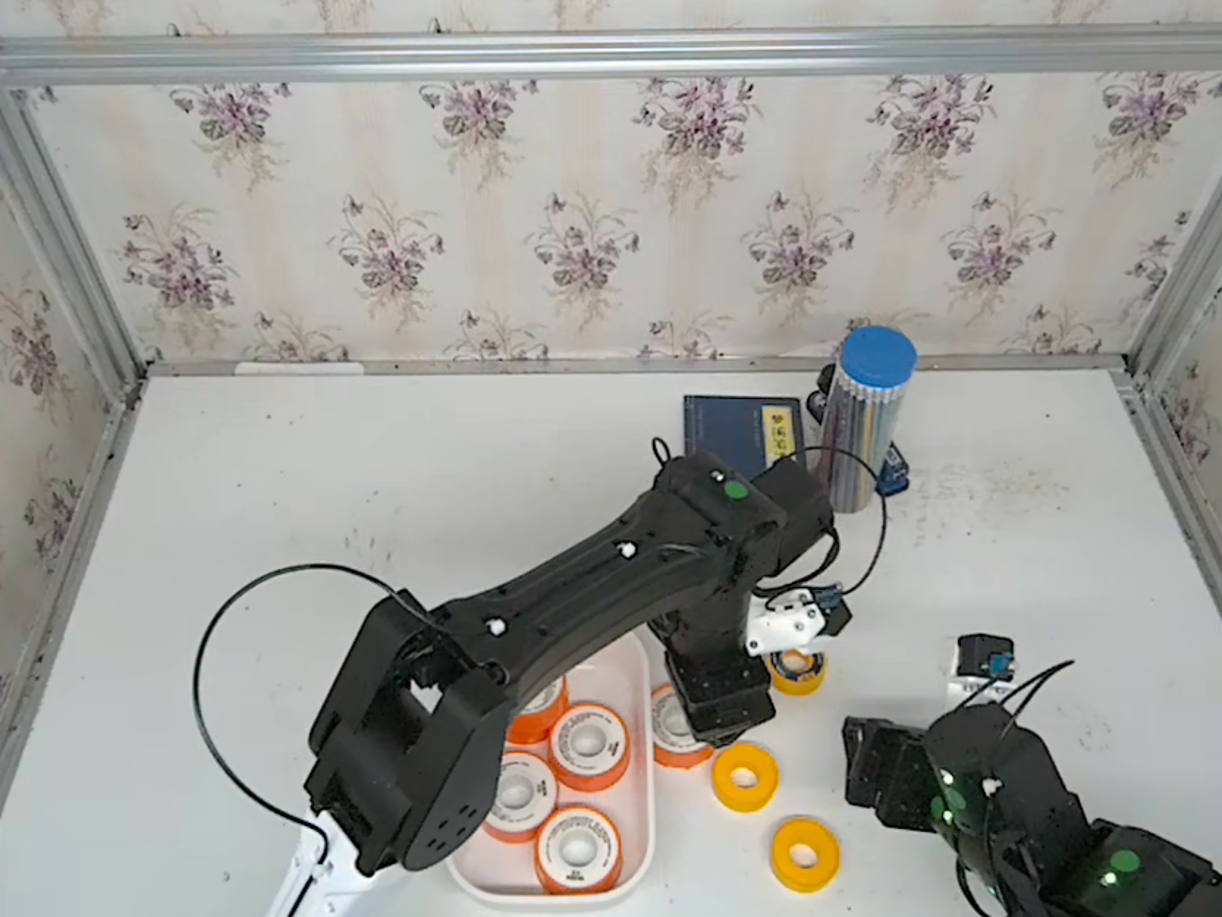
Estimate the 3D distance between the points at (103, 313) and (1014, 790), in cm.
103.0
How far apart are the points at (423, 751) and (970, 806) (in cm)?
33.5
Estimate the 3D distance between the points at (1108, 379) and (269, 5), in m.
0.976
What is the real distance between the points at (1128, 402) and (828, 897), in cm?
70.5
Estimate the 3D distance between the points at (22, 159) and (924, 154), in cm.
88.3
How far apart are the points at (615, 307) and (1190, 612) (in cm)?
67.1
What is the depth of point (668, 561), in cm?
62.3
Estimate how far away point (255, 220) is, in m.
1.128
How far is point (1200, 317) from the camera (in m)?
1.190
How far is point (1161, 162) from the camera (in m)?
1.090
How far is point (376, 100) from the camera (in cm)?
102.8
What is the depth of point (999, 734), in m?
0.642
